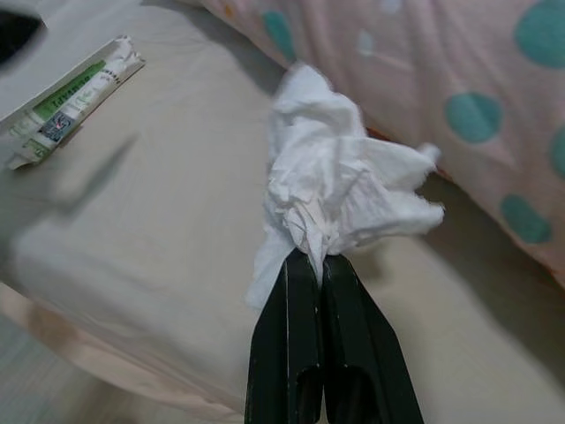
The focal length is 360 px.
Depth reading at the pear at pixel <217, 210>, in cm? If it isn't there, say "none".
none

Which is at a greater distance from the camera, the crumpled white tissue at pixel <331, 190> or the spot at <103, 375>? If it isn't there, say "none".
The spot at <103, 375>.

